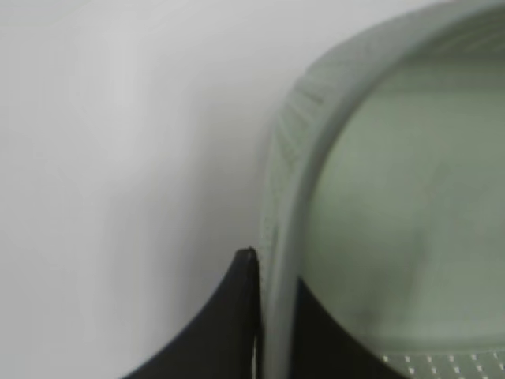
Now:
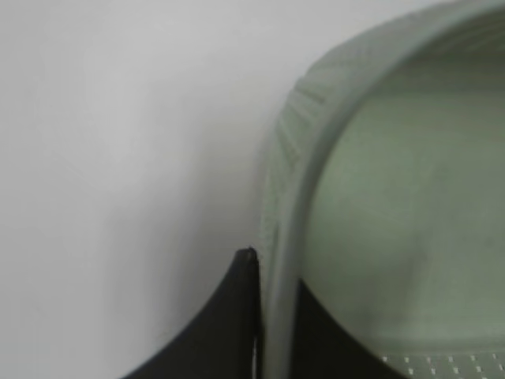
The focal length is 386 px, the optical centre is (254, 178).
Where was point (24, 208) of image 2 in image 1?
[12, 227]
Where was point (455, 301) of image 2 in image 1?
[446, 326]
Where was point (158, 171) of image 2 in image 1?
[146, 189]
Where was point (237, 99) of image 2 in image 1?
[228, 115]
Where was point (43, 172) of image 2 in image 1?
[30, 190]
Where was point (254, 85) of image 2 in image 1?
[245, 101]
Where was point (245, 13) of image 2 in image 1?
[236, 26]
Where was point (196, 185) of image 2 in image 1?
[185, 202]
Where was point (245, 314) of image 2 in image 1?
on the gripper
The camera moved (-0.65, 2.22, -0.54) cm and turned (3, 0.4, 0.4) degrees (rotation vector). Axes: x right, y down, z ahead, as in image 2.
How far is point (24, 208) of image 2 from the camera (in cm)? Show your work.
Match in image 1: (12, 227)
Lens distortion: small
With the camera's turn undone = (12, 227) rotated by (-3, -0.4, -0.4) degrees = (7, 250)
Disparity in y = 250 - 208 = 42 px
Pixels from centre = 250 - 178 = 72 px
Depth = (focal length * move down - pixels from centre * move ahead) / disparity = (386 * 2.22 - 72 * (-0.54)) / 42 = (856.92 - (-38.88)) / 42 = 895.8 / 42 = 21.3 cm
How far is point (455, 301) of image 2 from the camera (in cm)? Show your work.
Match in image 1: (446, 326)
Lens distortion: small
With the camera's turn undone = (446, 326) rotated by (-3, -0.4, -0.4) degrees = (448, 348)
Disparity in y = 348 - 301 = 47 px
Pixels from centre = 348 - 178 = 170 px
Depth = (focal length * move down - pixels from centre * move ahead) / disparity = (386 * 2.22 - 170 * (-0.54)) / 47 = (856.92 - (-91.8)) / 47 = 948.72 / 47 = 20.2 cm
